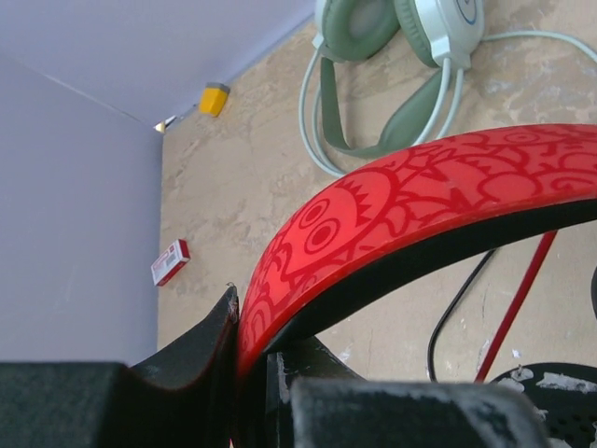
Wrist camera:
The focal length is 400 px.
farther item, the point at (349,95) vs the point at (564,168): point at (349,95)
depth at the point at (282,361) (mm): 85
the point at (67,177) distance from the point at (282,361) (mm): 656
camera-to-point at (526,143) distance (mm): 81
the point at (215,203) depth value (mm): 600
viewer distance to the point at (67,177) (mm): 620
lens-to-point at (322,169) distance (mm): 483
